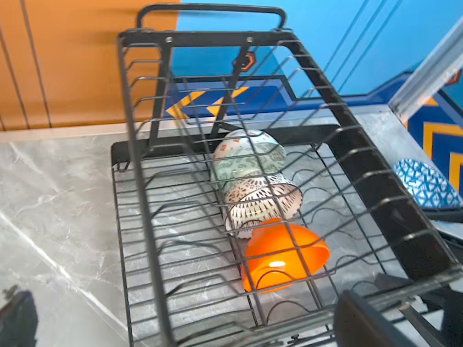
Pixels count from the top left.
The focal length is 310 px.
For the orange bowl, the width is 0.090 m.
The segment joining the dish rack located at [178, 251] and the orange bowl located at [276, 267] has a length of 0.135 m.
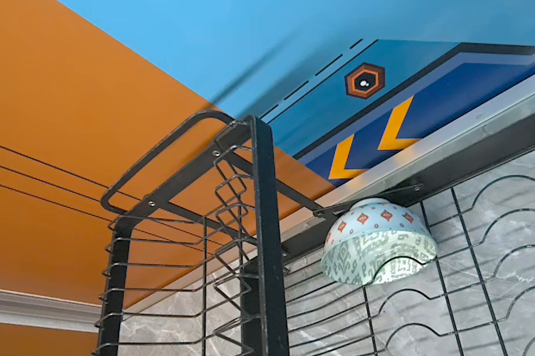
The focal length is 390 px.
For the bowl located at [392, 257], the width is 0.104 m.
